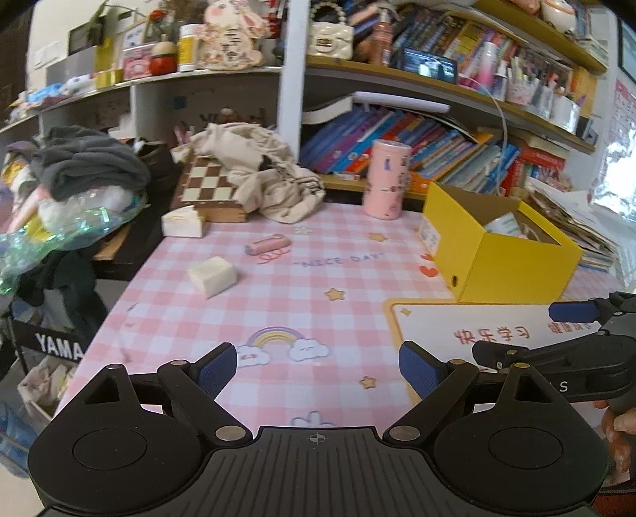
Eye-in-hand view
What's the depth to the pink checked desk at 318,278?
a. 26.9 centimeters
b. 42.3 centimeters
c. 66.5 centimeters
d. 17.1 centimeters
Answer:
b
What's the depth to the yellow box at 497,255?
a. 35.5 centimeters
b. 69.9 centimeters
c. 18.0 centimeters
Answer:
a
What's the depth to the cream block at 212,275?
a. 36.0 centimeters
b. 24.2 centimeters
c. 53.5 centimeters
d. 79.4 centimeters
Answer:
a
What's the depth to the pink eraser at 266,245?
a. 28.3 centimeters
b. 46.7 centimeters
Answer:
b
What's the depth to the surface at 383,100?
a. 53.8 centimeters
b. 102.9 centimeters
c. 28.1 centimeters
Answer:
a
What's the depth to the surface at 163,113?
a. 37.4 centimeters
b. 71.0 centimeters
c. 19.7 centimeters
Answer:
b
